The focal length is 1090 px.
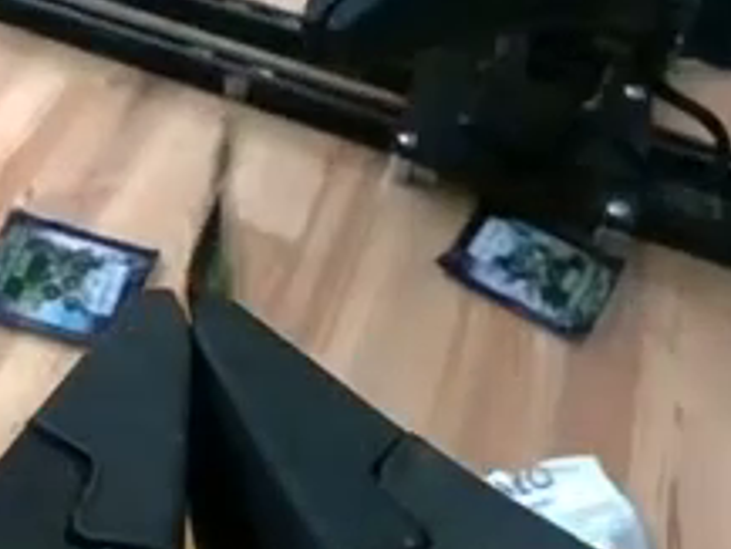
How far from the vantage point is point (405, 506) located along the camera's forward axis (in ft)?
0.225

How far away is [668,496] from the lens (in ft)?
1.627

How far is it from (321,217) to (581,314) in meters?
0.128

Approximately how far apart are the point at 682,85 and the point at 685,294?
0.169 meters

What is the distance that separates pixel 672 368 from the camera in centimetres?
54.7

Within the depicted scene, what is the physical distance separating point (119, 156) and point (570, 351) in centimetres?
23.7

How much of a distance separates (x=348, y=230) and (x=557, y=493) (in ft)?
0.527

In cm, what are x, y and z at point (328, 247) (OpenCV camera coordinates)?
(-2.0, -1.4, 54.6)

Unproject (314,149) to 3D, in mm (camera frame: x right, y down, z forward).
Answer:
(-28, -67, 594)

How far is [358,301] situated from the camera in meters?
0.529

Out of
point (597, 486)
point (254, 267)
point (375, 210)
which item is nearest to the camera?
point (597, 486)

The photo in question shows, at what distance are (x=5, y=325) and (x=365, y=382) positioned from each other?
0.525ft

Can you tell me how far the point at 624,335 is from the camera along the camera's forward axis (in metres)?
0.555

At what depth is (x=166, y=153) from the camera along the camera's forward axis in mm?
565

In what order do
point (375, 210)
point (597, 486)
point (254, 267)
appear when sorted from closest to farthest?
point (597, 486) → point (254, 267) → point (375, 210)

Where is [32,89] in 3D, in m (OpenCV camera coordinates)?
(-0.182, -0.101, 0.576)

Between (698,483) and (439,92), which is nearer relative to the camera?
(698,483)

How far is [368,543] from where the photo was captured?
0.210 feet

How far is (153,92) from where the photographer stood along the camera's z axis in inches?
23.52

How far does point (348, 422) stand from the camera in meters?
0.080

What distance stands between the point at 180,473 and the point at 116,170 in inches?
19.45

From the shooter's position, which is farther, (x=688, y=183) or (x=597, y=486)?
(x=688, y=183)

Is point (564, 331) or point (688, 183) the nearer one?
point (564, 331)
